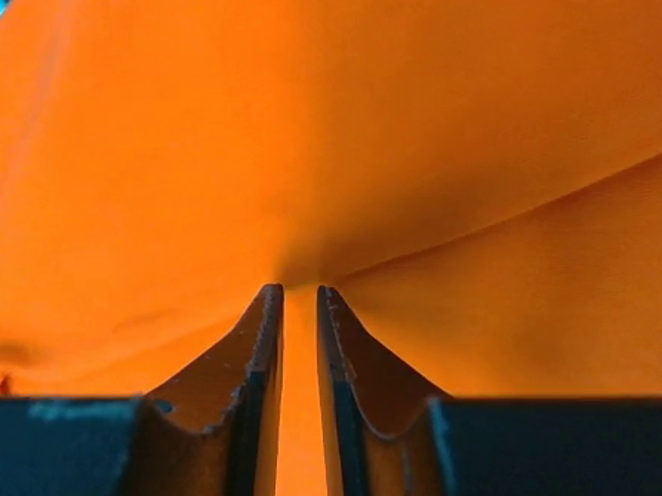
Q: What is the depth value of the spot at x=482, y=279 (cm)? Answer in JSON.
A: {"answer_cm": 13.6}
Q: What is the distance between the camera and the spot at x=323, y=101 (cm)? Answer in JSON.
A: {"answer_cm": 13.3}
Q: Looking at this photo, would you say the spot at x=302, y=154 is nearer to the camera than the spot at x=652, y=15? Answer in JSON.
A: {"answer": false}
Q: How far off is the spot at x=256, y=289 from whoever took this picture (cm)? Answer in JSON.
A: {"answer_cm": 16.9}
Q: What's the z-distance of the spot at x=456, y=37 from the camera (cm)? Answer in JSON.
A: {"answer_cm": 11.4}
Q: Give the depth of the spot at x=604, y=148 relative to the camera. I need it in cm. Answer in JSON.
A: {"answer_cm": 11.2}
Q: what is distance between the spot at x=323, y=101 and the spot at x=302, y=154
I need it in cm. Answer in JSON.
A: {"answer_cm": 1.5}
